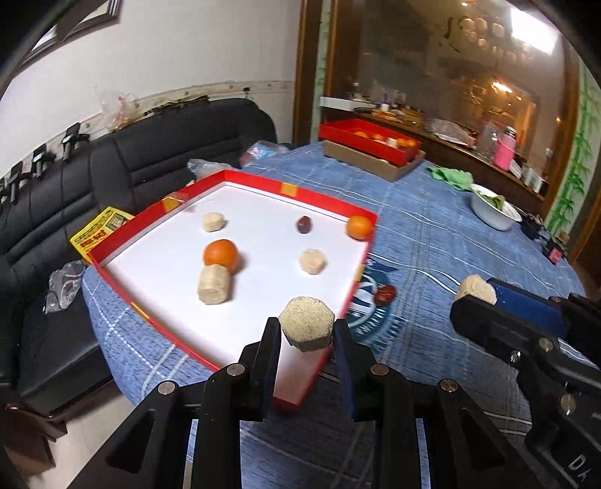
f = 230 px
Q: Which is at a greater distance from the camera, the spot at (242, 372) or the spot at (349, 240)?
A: The spot at (349, 240)
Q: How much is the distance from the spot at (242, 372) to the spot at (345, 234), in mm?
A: Roughly 248 millimetres
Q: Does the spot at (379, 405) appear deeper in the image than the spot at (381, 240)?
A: No
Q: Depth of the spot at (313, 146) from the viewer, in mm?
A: Roughly 593 millimetres
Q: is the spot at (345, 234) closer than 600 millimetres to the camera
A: Yes
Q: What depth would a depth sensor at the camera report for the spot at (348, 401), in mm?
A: Roughly 73 millimetres
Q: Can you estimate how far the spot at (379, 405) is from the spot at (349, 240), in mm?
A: Roughly 241 millimetres
